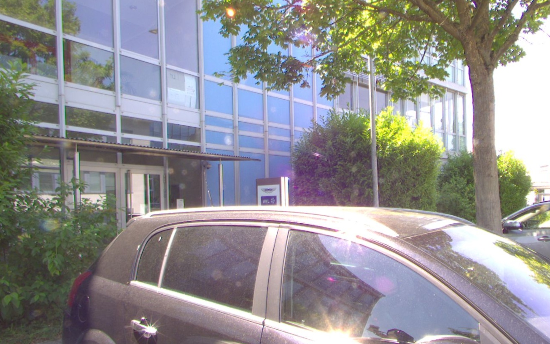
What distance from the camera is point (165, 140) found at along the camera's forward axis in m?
11.0

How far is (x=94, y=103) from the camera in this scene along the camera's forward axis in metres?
9.78

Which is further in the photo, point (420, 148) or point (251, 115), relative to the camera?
point (251, 115)

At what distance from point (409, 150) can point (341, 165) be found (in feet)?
6.47

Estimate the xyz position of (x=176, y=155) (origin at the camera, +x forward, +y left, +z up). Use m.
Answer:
(11.05, 2.48, 0.40)

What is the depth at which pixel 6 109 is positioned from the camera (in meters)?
5.22

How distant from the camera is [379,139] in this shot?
35.2ft

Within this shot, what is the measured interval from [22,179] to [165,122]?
5916 mm

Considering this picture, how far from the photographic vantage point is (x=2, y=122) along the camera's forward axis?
505cm

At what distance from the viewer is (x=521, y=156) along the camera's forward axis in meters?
16.6

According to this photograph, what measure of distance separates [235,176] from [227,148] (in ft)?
2.76

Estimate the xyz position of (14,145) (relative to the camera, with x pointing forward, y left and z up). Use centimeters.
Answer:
(498, 287, 27)

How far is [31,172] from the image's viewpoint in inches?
218

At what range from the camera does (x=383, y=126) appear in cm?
1129

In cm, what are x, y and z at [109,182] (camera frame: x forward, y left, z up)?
(1460, 550, -38)

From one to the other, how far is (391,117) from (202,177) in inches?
219

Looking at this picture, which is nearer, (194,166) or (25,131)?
(25,131)

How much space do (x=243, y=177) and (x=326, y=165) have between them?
2.93m

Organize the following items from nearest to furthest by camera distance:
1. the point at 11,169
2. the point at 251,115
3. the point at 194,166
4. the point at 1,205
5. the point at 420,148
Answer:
the point at 1,205 → the point at 11,169 → the point at 420,148 → the point at 194,166 → the point at 251,115

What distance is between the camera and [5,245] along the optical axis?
17.4 ft

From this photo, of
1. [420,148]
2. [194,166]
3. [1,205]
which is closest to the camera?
[1,205]

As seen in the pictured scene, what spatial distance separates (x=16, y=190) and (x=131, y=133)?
23.2 feet

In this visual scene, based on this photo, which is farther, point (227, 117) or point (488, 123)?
point (227, 117)
